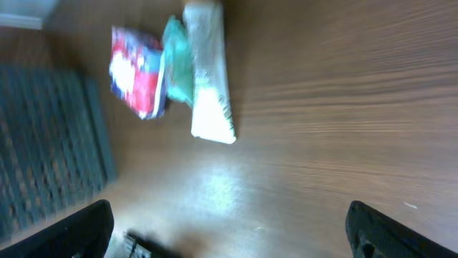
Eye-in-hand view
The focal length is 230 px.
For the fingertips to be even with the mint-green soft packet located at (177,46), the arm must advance 27 centimeters.
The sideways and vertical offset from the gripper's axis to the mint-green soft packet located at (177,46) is 7 centimeters to the left and 4 centimeters up.
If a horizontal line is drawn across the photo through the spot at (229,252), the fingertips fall above it.
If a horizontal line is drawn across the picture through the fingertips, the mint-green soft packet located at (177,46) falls above it.
